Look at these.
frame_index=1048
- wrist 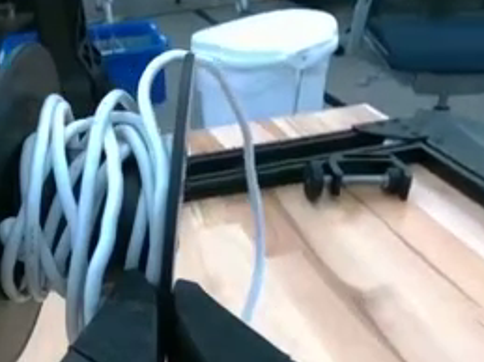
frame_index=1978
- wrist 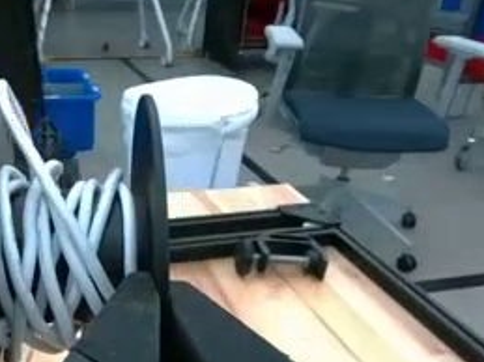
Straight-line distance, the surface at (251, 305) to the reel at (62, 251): 55 cm.
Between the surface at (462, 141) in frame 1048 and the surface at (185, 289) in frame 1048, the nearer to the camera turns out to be the surface at (185, 289) in frame 1048.
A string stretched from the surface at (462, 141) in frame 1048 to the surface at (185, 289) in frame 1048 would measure 240 cm.
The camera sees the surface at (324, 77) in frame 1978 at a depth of 245 cm.
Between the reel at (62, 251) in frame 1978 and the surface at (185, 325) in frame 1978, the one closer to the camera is the surface at (185, 325) in frame 1978.
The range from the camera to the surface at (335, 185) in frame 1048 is 65 cm.
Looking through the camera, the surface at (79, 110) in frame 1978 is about 197 cm away.
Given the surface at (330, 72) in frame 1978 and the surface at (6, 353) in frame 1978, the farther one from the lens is the surface at (330, 72) in frame 1978.
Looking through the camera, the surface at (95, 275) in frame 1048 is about 11 cm away.
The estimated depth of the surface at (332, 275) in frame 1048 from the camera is 54 cm.
